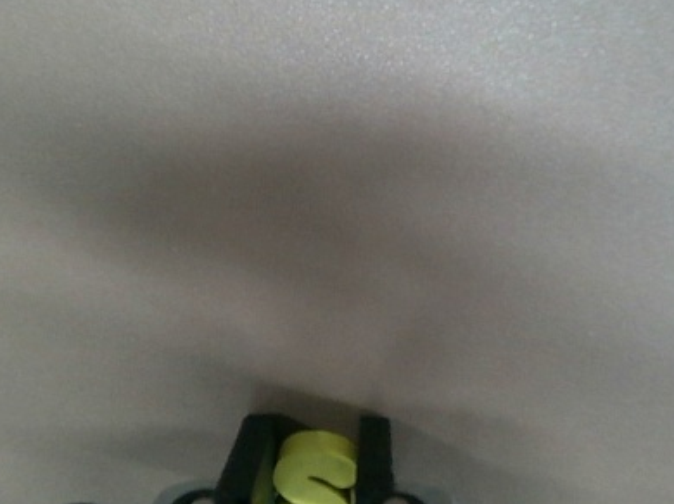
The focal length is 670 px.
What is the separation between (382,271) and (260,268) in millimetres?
27

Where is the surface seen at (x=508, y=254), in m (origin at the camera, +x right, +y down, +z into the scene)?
(0.038, 0.001, 0.147)

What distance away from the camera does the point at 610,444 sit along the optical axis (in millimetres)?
157

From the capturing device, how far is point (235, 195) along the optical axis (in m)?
0.147

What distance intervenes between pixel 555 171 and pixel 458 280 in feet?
0.105

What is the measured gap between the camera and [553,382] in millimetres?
154

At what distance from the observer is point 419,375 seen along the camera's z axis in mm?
155

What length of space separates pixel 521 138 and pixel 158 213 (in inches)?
3.18

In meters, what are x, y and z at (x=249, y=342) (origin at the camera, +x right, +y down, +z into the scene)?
(-0.020, 0.021, 0.155)

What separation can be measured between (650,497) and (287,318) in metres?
0.098

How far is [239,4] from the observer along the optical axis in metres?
0.137

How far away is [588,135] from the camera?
14.0 centimetres

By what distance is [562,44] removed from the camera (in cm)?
13.6

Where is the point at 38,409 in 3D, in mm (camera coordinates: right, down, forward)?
(-70, 37, 162)

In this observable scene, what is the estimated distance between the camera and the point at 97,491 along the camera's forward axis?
0.167 m

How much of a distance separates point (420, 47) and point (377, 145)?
0.89 inches

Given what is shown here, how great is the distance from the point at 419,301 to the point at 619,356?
4.8 cm

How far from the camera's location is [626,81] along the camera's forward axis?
0.137 m
